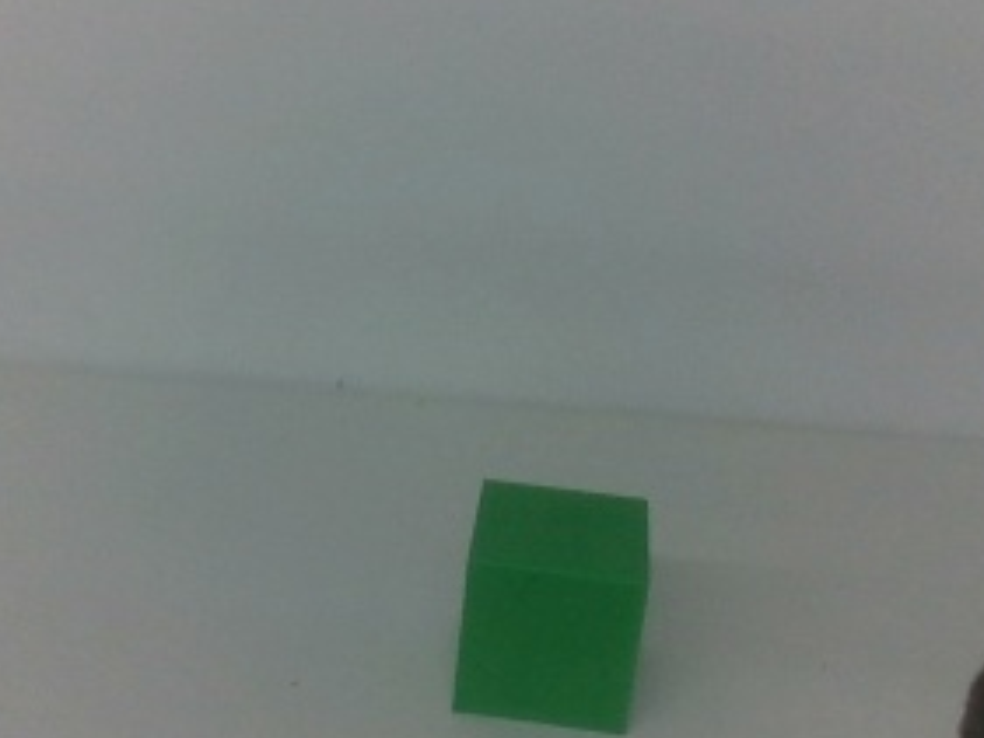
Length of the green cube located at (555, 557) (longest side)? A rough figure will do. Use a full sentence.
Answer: The length of the green cube located at (555, 557) is about 0.07 meters.
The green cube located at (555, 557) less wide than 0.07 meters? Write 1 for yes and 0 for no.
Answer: 1
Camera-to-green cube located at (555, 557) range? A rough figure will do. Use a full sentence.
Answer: The camera is separated from the green cube located at (555, 557) by 0.44 meters.
